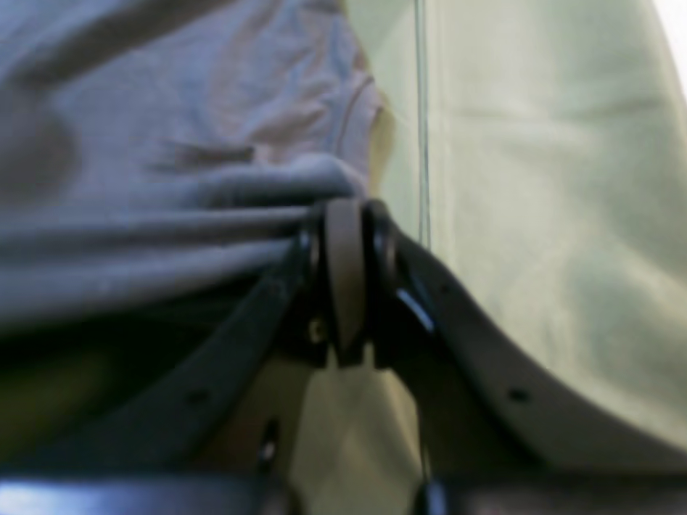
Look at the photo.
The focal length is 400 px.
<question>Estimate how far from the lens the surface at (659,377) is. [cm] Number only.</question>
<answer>20.2</answer>
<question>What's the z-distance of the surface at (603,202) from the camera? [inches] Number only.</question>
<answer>9.3</answer>
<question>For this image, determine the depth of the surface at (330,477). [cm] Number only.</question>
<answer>19.2</answer>
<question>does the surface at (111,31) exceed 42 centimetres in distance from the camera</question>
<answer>no</answer>
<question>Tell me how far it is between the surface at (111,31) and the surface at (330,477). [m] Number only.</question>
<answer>0.286</answer>
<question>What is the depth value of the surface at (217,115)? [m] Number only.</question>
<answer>0.234</answer>
